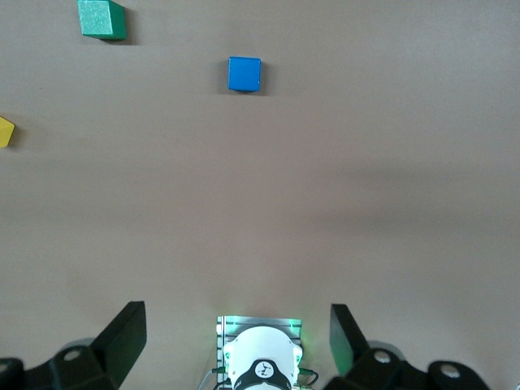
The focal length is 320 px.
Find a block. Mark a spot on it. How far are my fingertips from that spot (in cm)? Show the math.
Where the fingertips would meet: pixel (241, 310), depth: about 16.4 cm
Block: pixel (101, 16), depth: about 47.1 cm
Ahead = object depth - fingertip depth = 47.1 - 16.4 = 30.7 cm
Right of the fingertips: about -23.2 cm
Down from the fingertips: about -33.2 cm
Total distance = sqrt(ahead^2 + right^2 + down^2) = sqrt(30.7^2 + (-23.2)^2 + (-33.2)^2) = 50.8 cm
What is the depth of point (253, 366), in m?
0.630
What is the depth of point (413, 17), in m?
0.516
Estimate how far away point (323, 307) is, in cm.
71.7
